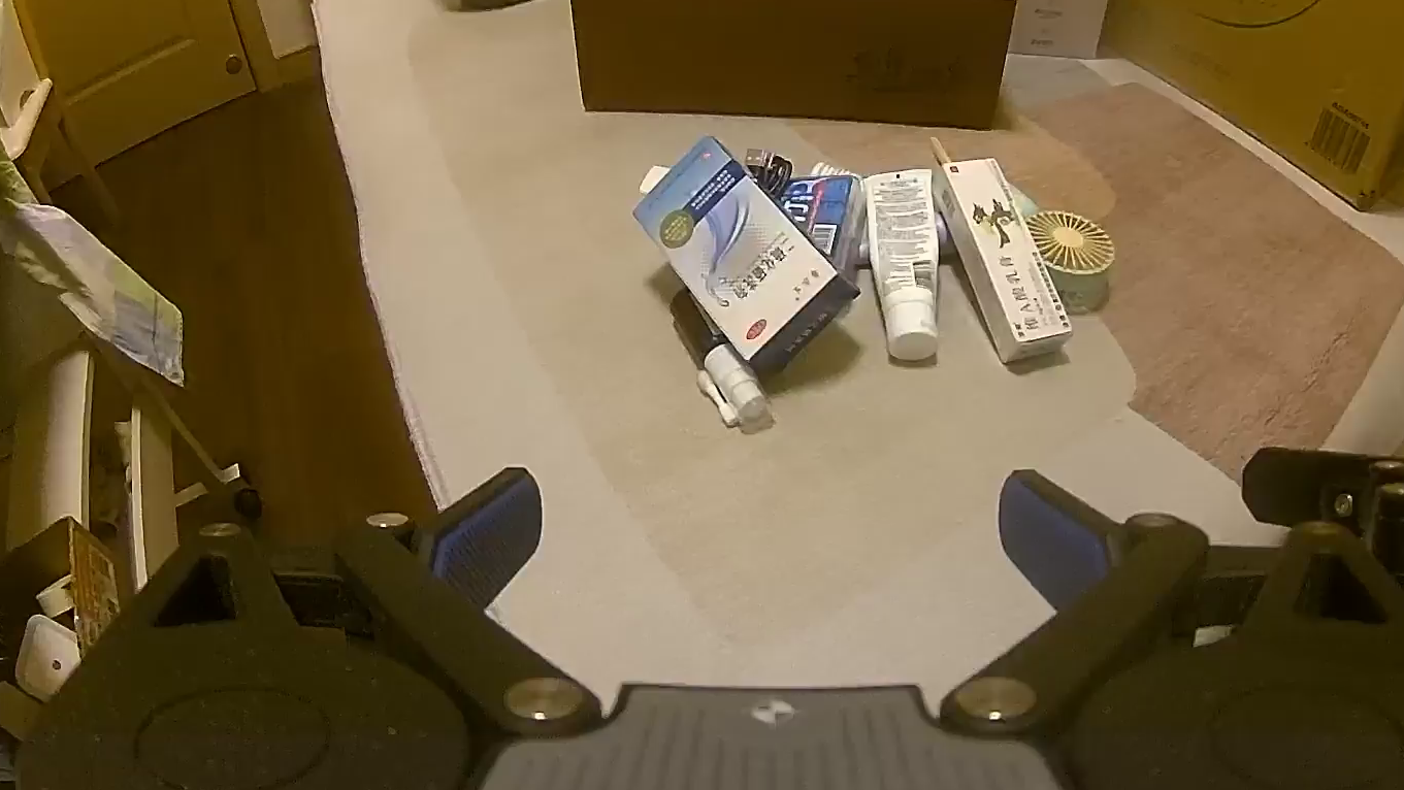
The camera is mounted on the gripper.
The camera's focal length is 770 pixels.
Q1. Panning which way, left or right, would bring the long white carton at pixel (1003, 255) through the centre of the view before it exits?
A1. right

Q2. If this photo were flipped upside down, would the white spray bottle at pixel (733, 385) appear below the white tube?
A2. no

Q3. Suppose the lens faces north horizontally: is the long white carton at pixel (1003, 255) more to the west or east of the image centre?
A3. east

